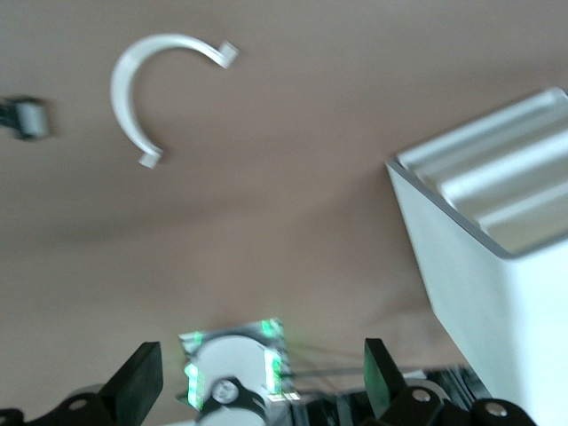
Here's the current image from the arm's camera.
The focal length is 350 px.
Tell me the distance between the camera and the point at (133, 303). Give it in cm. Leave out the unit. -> 60.8
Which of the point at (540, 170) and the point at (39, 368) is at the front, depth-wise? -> point at (540, 170)
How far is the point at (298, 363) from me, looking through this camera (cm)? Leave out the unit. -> 73.0
